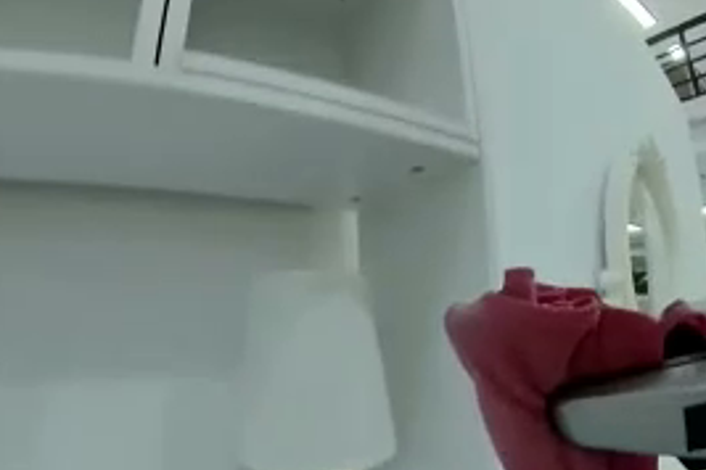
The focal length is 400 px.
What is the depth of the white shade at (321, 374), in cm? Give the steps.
True size ≈ 12.3 cm
Opposite edges: (244, 374), (384, 374)
Apparent size = 384 - 244 = 140 px
Depth = focal length · true size / apparent size = 400 · 12.3 / 140 = 35.1 cm
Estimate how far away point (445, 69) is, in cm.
37.2
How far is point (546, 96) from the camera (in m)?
0.834
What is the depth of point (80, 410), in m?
0.403
